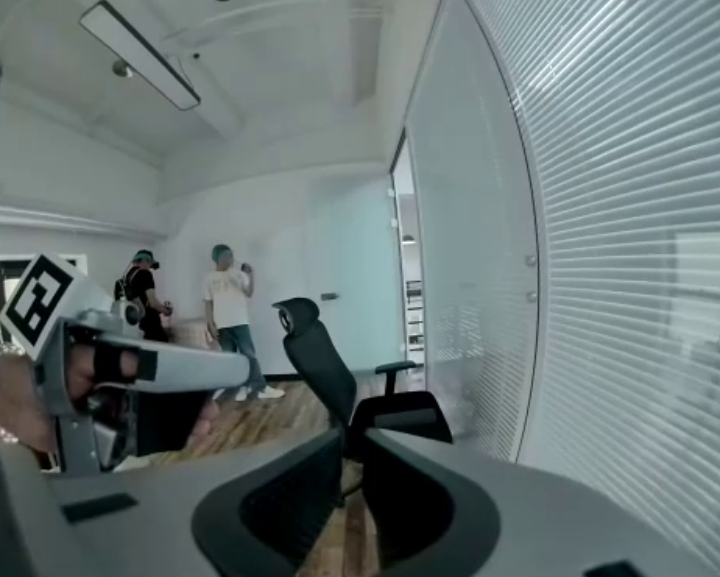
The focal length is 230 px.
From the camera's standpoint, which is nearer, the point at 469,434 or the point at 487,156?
the point at 487,156

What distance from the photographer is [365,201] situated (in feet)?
8.686

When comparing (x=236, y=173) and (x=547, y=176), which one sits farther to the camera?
(x=236, y=173)

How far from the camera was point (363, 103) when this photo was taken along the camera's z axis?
264.5cm

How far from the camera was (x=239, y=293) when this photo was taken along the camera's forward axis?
2329 millimetres

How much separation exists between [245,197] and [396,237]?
1.878 meters

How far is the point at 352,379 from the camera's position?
1291 millimetres

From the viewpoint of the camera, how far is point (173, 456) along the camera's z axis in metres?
1.248

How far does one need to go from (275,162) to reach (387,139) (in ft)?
4.409

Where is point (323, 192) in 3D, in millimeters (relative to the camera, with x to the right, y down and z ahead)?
(-418, -1118, 2640)

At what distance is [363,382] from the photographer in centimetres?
251.2

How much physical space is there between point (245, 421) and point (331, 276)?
1.762 m

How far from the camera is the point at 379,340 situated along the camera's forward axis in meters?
2.686

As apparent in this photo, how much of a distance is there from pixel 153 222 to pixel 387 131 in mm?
3160

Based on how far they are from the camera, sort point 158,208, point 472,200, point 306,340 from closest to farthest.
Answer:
point 472,200
point 306,340
point 158,208

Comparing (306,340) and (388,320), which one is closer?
(306,340)

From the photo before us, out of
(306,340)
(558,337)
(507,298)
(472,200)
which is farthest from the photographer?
(306,340)

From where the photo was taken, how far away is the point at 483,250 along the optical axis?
0.862 meters

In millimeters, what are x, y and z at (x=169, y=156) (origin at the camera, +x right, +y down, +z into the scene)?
(-2689, -1971, 2603)

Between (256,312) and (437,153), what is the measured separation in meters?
2.437

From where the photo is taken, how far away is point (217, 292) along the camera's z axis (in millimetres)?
2235

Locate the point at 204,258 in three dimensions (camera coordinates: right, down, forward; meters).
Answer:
(-1.932, -0.420, 2.622)

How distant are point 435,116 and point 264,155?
229.7 cm
